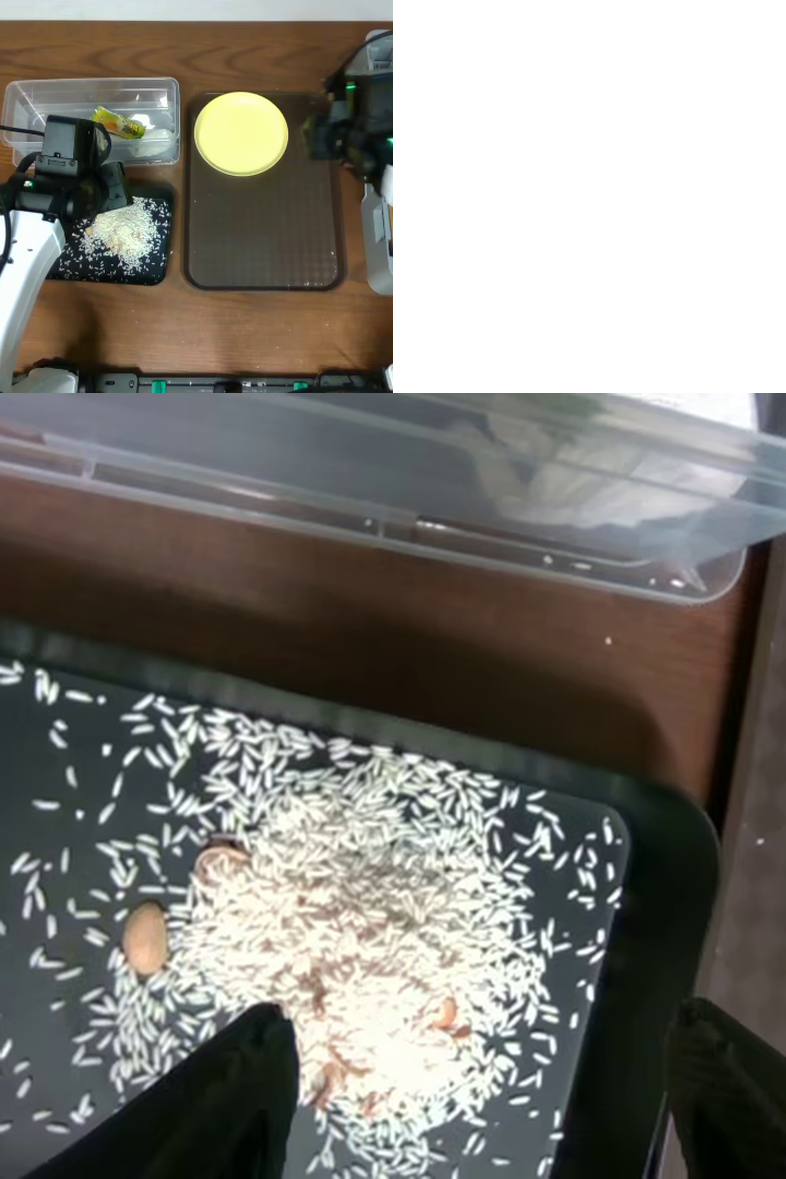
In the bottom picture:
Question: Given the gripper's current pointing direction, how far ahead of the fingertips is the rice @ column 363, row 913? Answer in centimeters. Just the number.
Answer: 10.7

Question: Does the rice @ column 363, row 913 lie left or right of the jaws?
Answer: left

